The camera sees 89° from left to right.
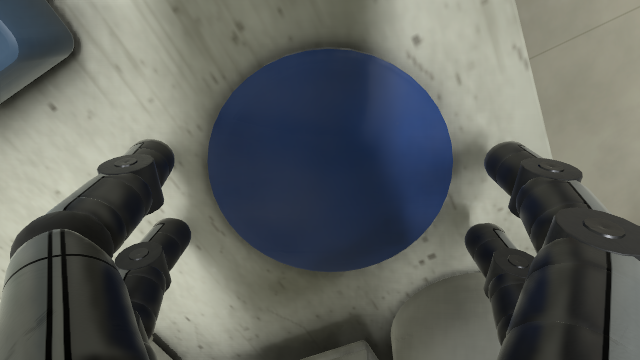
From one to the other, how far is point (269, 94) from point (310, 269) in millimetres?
97

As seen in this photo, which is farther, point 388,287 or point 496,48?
point 388,287

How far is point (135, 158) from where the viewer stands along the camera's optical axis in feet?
0.353

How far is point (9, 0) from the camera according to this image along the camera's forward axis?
114 mm

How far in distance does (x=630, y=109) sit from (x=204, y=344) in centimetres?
117.8

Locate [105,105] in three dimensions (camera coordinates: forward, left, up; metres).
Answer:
(0.153, 0.101, 0.035)

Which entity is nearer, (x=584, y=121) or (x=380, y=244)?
(x=380, y=244)

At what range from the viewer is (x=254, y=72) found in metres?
0.144

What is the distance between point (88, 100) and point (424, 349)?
202mm

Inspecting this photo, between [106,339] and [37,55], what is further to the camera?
[37,55]

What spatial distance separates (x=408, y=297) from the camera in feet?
0.657

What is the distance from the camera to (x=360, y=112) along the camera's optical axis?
0.140m

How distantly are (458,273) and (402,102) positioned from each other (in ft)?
0.368

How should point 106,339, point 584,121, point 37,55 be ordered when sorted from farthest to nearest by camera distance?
1. point 584,121
2. point 37,55
3. point 106,339

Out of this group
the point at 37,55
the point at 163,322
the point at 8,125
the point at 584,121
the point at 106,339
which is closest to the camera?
the point at 106,339

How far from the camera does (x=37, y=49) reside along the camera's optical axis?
12.0 cm

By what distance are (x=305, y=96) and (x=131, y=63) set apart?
0.260 ft

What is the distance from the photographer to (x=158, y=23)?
137mm

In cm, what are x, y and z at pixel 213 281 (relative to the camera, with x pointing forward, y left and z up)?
(20.0, 6.5, -6.2)

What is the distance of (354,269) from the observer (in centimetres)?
18.0

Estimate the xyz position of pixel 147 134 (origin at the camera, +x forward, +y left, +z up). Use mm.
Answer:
(159, 84, 22)

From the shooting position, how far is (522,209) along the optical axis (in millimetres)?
93

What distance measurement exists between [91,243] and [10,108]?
0.461ft
